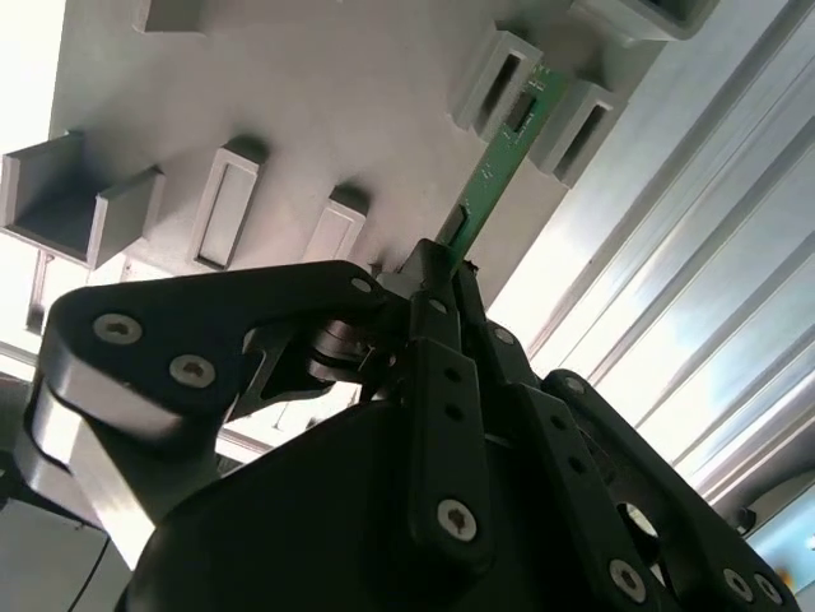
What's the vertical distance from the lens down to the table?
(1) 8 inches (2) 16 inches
(1) 8 inches
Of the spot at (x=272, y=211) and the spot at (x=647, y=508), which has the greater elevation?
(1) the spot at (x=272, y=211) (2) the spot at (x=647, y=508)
(2) the spot at (x=647, y=508)
